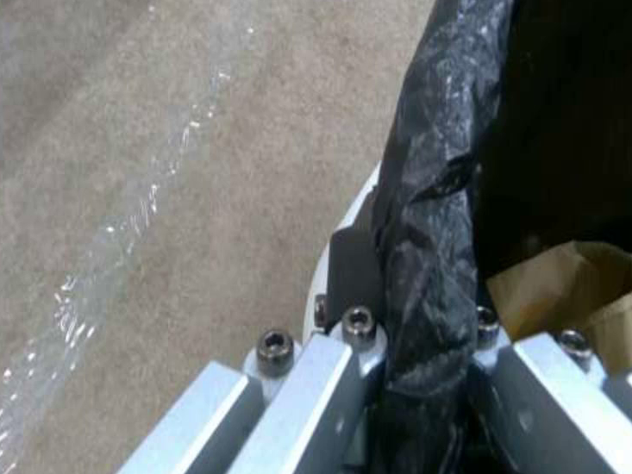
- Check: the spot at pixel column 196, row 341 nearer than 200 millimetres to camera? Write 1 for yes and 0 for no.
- 0
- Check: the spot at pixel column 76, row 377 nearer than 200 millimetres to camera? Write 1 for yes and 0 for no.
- 0
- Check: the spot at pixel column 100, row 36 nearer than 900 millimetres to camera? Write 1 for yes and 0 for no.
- 1
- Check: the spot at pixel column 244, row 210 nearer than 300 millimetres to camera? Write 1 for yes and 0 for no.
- 0
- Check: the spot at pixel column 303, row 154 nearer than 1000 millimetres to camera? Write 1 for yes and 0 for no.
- 1
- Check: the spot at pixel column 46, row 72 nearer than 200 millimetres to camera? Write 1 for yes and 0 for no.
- 0
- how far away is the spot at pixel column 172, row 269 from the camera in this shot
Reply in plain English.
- 448 millimetres, roughly.
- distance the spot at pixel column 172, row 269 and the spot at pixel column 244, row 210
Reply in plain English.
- Looks like 89 millimetres.
